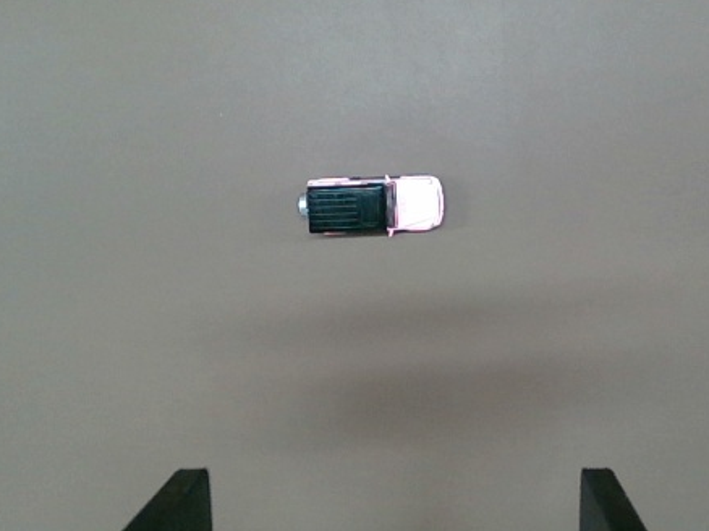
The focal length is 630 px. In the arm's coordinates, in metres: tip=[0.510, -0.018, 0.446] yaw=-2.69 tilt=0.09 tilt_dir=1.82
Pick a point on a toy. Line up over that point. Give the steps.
Toy: at (377, 206)
Where the gripper would land: (434, 226)
Offset right in the image ≈ -0.050 m
Offset up in the image ≈ 0.023 m
Image right, in the arm's axes = (cos(yaw), sin(yaw)) = (cos(-2.69), sin(-2.69)) = (-0.900, -0.436)
Image up, in the arm's axes = (-sin(yaw), cos(yaw)) = (0.436, -0.900)
Move = offset right × image right + offset up × image up = -0.050 × (-0.900, -0.436) + 0.023 × (0.436, -0.900) = (0.055, 0.001) m
New position = tip + move = (0.510, -0.018) + (0.055, 0.001) = (0.565, -0.017) m
Length of the move = √(0.055² + 0.001²) = 0.055 m
Lined up before the move (within 0.02 m)? 0.055 ≥ 0.02, so no
